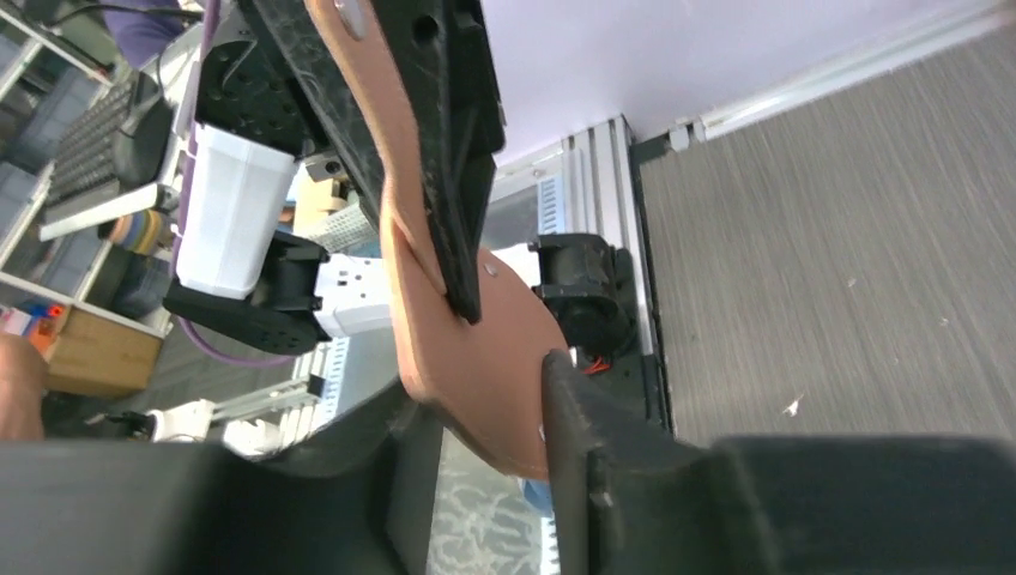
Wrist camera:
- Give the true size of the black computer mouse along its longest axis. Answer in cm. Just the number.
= 11.4
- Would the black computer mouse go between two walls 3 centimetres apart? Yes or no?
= no
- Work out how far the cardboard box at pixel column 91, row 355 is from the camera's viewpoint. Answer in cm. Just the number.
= 293.3
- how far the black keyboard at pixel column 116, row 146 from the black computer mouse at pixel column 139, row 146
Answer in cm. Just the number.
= 2.6
